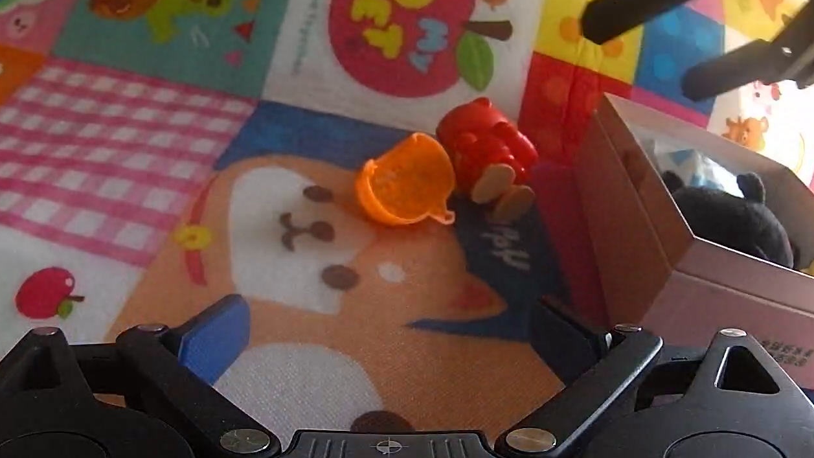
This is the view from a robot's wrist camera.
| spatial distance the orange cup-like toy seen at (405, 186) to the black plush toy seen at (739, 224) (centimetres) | 17.0 |
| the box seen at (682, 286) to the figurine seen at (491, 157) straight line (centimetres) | 12.3 |
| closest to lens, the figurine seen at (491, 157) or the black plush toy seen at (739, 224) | black plush toy |
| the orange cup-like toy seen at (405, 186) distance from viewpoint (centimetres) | 24.7 |
